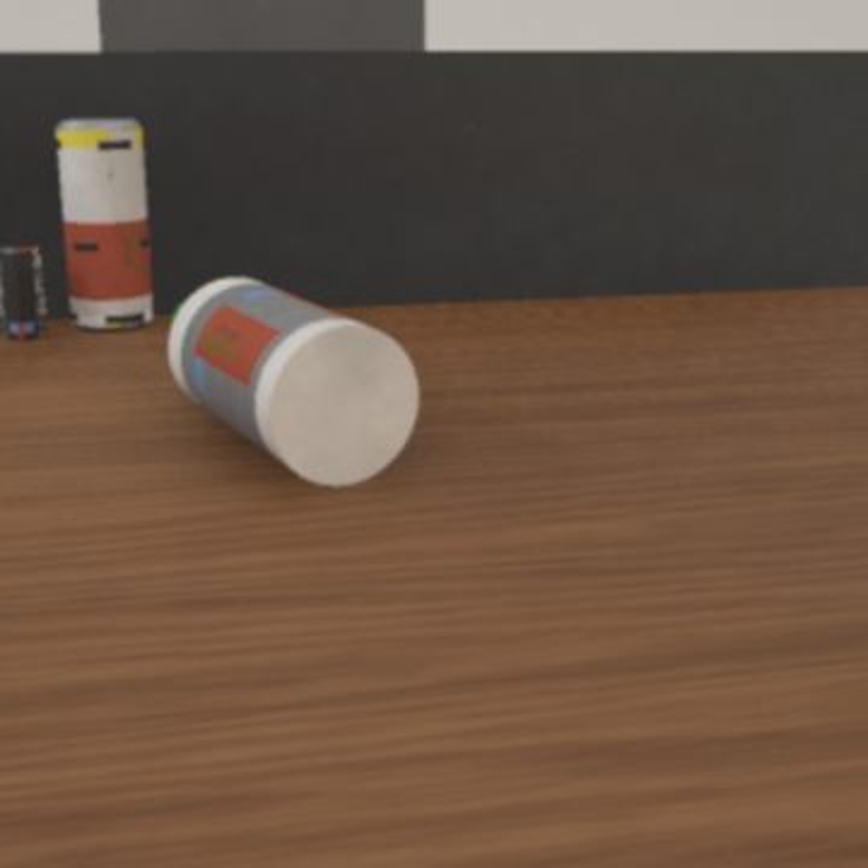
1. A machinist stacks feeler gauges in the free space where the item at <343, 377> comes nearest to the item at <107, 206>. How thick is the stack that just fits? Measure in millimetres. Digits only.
156
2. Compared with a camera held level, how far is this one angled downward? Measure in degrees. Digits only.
17
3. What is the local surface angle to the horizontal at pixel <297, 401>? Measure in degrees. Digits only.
90
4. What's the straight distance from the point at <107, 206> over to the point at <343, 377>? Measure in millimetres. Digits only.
346
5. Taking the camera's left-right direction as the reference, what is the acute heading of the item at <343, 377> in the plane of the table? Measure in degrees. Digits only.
61
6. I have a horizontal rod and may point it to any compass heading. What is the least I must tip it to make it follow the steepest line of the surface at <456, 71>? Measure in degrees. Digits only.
90
